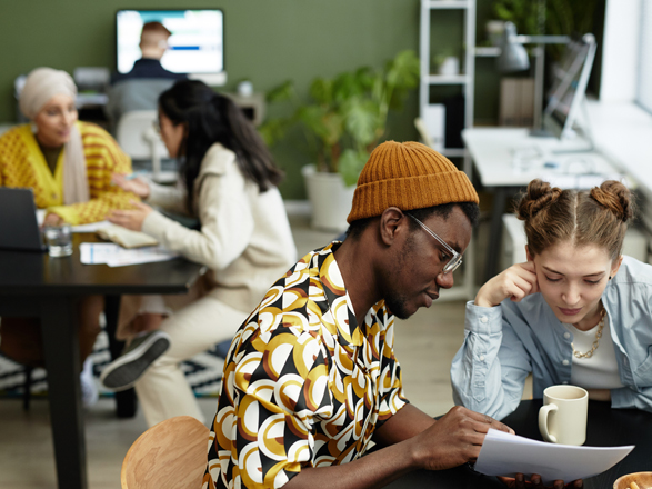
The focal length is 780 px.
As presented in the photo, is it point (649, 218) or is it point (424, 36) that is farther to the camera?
point (424, 36)

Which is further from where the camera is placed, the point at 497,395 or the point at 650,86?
the point at 650,86

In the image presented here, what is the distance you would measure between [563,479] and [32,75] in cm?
243

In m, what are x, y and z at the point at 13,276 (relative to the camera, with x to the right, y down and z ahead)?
(-0.85, 0.09, 2.15)

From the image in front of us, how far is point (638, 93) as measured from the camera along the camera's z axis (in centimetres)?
484

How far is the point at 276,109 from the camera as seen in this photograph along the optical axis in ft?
18.3

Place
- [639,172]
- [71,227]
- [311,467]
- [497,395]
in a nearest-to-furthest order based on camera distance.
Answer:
[311,467] < [497,395] < [71,227] < [639,172]

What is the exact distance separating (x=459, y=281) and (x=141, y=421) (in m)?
2.11

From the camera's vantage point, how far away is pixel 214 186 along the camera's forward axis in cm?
240

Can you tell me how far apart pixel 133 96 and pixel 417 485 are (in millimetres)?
3809

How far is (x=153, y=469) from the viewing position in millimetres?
1261

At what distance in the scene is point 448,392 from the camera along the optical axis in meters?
2.97

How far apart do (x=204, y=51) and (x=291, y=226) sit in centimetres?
131

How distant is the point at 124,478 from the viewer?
1.18 meters

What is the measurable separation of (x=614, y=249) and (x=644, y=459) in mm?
369

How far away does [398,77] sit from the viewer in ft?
16.8

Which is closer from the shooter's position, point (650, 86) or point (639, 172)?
point (639, 172)

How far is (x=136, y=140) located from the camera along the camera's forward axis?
14.7ft

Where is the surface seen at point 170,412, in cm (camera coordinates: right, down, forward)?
(-48, 52, 243)

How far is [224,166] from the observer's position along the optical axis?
2415 millimetres

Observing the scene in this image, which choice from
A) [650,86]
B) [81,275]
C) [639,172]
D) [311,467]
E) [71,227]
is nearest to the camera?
[311,467]

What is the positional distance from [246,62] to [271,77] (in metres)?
0.20

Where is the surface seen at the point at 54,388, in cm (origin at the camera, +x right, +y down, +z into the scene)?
(-76, 40, 220)
